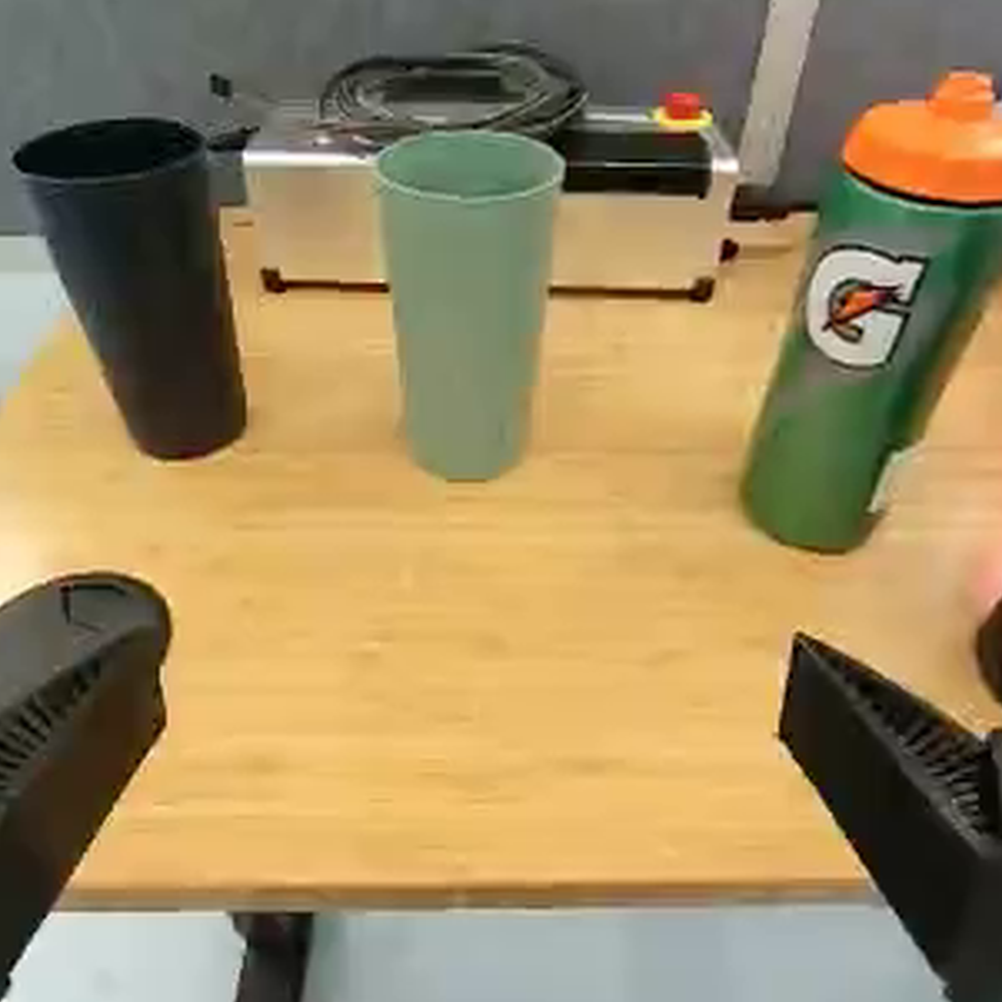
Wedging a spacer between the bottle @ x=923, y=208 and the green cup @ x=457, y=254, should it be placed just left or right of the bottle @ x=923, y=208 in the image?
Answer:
left
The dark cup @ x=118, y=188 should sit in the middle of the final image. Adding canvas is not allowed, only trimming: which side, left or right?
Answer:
right
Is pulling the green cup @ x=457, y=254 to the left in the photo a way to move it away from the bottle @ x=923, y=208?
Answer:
yes
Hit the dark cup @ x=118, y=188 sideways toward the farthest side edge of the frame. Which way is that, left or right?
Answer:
right
